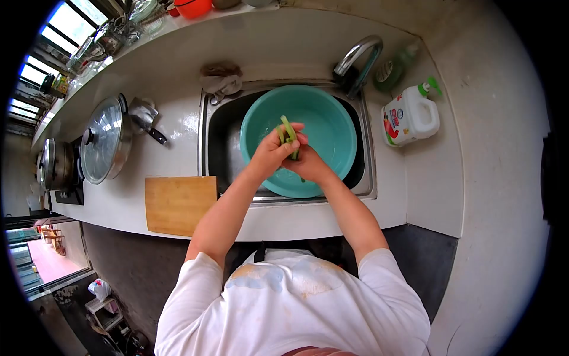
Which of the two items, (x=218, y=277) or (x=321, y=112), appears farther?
(x=321, y=112)

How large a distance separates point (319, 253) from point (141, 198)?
1256 millimetres

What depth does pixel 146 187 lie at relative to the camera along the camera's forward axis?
54.2 centimetres

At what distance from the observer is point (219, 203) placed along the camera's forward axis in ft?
1.118

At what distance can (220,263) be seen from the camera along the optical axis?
333 millimetres

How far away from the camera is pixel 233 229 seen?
35.8 cm

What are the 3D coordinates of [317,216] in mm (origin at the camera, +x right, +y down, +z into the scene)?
(119, 115, 537)

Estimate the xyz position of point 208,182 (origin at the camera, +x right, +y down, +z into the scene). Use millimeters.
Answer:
(-216, 12, 538)

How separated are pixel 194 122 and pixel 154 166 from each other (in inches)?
8.57

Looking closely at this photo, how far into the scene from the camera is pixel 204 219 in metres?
0.331

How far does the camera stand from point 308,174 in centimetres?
39.6

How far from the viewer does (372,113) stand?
558 millimetres

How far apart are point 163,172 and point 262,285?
0.518 metres

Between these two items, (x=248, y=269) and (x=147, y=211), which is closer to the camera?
(x=248, y=269)

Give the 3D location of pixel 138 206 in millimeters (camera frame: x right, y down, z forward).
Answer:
(-529, 108, 534)

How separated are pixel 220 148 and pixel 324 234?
0.531 metres

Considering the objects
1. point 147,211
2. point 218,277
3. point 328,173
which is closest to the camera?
point 218,277

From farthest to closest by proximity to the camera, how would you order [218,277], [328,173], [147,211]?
[147,211], [328,173], [218,277]

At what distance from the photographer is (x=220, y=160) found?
0.742 metres

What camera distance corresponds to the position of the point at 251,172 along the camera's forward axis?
13.52 inches

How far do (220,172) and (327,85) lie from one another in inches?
21.75

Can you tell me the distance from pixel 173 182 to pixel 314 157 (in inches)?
17.80

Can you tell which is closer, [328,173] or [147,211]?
[328,173]
